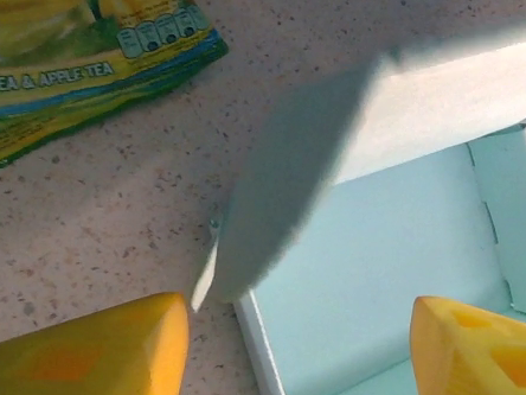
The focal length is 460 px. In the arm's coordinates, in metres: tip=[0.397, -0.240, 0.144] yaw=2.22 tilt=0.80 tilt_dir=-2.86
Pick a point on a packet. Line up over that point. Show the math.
Packet: pixel (57, 16)
Spot straight below the gripper: (204, 293)
Error right in the image ≈ -0.070 m
Error up in the image ≈ 0.107 m
Image right, in the arm's axes = (cos(yaw), sin(yaw)) = (cos(2.22), sin(2.22)) = (-0.605, 0.797)
Image up, in the arm's axes = (-sin(yaw), cos(yaw)) = (-0.797, -0.605)
Move = error right × image right + error up × image up = -0.070 × (-0.605, 0.797) + 0.107 × (-0.797, -0.605) = (-0.043, -0.121) m
Target = tip + move = (0.397, -0.240) + (-0.043, -0.121) = (0.354, -0.361) m
Distance to move = √((-0.043)² + (-0.121)²) = 0.128 m
Lined up to begin with (within 0.02 m)? 0.128 ≥ 0.02, so no
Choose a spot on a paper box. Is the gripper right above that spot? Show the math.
Paper box: pixel (391, 188)
Spot straight below the gripper: (204, 293)
Error right in the image ≈ 0.097 m
Error up in the image ≈ 0.055 m
Image right, in the arm's axes = (cos(yaw), sin(yaw)) = (cos(2.22), sin(2.22)) = (-0.605, 0.797)
Image up, in the arm's axes = (-sin(yaw), cos(yaw)) = (-0.797, -0.605)
Move = error right × image right + error up × image up = 0.097 × (-0.605, 0.797) + 0.055 × (-0.797, -0.605) = (-0.103, 0.044) m
Target = tip + move = (0.397, -0.240) + (-0.103, 0.044) = (0.294, -0.196) m
Distance to move = √((-0.103)² + 0.044²) = 0.112 m
Lined up (within 0.02 m)? 0.112 ≥ 0.02, so no
